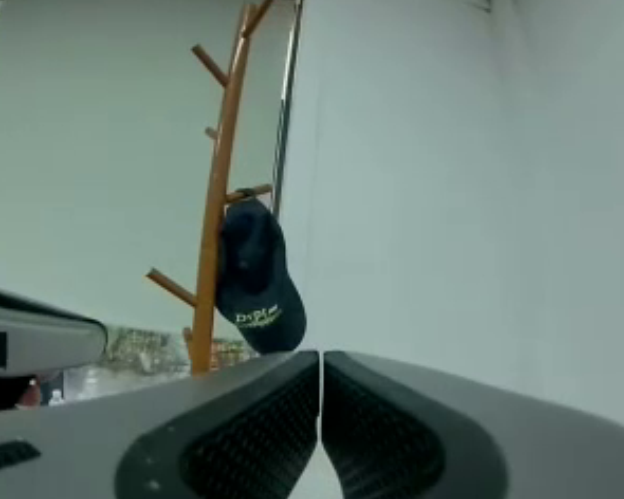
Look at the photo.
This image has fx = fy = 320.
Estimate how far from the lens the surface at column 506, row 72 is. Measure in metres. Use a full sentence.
The distance between the lens and the surface at column 506, row 72 is 1.273 metres.
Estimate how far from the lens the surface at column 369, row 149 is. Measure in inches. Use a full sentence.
The surface at column 369, row 149 is at a depth of 44.6 inches.
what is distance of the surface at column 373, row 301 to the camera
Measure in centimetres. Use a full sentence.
The range from the camera to the surface at column 373, row 301 is 110.2 centimetres.
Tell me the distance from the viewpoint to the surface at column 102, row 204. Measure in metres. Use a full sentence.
The surface at column 102, row 204 has a depth from the camera of 1.167 metres.
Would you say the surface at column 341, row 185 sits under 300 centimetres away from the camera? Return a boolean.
true
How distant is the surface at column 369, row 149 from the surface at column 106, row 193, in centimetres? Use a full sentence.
A string stretched from the surface at column 106, row 193 to the surface at column 369, row 149 would measure 107.2 centimetres.
